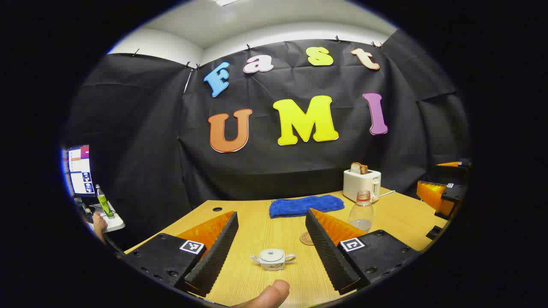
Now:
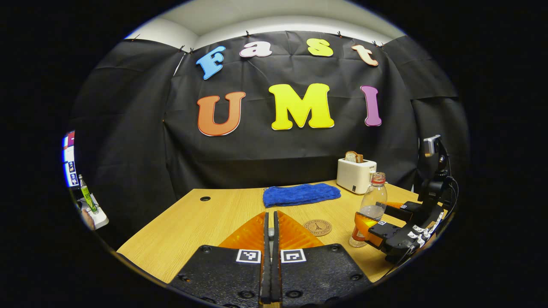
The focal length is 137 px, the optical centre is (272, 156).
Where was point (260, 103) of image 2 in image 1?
[266, 119]
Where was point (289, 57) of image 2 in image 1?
[290, 70]
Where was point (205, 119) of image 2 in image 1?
[216, 136]
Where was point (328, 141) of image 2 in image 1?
[334, 153]
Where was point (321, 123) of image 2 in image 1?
[326, 136]
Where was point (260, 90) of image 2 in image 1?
[265, 106]
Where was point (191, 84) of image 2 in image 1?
[201, 102]
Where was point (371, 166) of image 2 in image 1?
[375, 176]
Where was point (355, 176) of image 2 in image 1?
[359, 187]
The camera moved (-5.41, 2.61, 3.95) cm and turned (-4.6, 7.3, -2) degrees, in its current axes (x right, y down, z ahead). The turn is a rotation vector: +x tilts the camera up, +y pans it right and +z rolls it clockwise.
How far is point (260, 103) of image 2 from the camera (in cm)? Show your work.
Match in image 1: (266, 119)
Lens distortion: too large to triangulate
Depth ≈ 69.3 cm
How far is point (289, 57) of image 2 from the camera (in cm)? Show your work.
Match in image 1: (290, 70)
Lens distortion: too large to triangulate
Depth ≈ 65.7 cm
